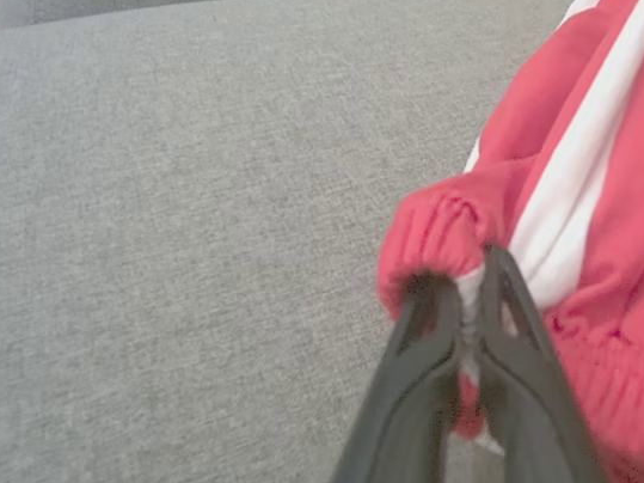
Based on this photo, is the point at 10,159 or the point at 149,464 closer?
the point at 149,464

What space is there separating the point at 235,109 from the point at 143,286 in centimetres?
8.3

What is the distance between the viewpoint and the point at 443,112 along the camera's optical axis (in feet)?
0.721

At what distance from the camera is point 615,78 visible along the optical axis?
0.452 ft

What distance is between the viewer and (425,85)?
0.234 m

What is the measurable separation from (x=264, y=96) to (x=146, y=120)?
0.043 m

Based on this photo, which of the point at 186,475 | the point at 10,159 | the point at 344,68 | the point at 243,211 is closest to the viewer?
the point at 186,475

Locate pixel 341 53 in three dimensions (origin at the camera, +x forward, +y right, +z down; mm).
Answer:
(258, 8, -83)

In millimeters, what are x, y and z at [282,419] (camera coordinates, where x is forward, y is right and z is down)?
(146, -9, 42)

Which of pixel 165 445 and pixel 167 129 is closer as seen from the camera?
pixel 165 445

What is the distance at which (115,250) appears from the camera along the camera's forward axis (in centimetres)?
18.6

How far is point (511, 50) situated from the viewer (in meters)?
0.251

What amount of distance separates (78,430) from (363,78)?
0.522 feet

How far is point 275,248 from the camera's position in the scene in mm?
181

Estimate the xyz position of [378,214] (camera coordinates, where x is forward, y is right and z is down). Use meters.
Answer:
(0.186, 0.018, -0.009)

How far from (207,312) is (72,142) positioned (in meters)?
0.095

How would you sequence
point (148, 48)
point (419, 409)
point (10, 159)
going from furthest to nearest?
point (148, 48) → point (10, 159) → point (419, 409)

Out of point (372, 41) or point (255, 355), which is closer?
point (255, 355)

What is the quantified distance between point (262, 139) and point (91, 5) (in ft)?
0.979

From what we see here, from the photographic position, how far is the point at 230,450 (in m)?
0.144

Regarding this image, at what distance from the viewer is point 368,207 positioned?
189mm

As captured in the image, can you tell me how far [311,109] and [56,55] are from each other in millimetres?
122

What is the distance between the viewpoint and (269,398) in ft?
0.494
